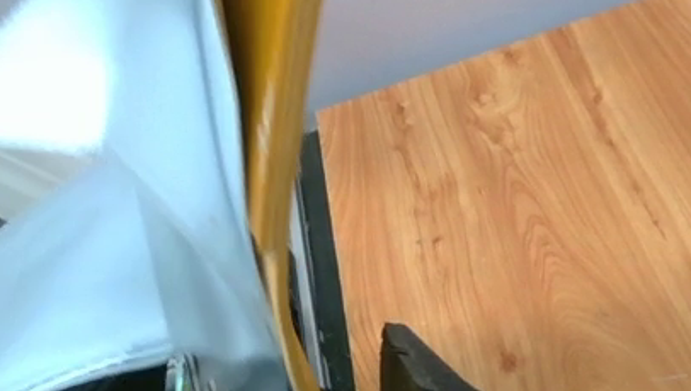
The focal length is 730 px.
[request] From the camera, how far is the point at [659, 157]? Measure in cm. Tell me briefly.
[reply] In this image, the depth of the point at [659, 157] is roughly 60.6 centimetres.
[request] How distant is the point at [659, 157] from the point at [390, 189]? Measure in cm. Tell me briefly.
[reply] distance from the point at [390, 189] to the point at [659, 157] is roughly 22.4 centimetres
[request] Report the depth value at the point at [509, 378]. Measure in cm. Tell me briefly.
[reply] The point at [509, 378] sits 51.9 centimetres from the camera.
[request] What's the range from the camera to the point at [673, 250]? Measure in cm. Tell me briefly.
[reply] The camera sees the point at [673, 250] at a depth of 54.6 centimetres.
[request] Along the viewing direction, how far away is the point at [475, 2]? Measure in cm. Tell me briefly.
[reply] Seen from the camera, the point at [475, 2] lies at a depth of 75.1 centimetres.
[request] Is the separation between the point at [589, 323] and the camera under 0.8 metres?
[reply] yes
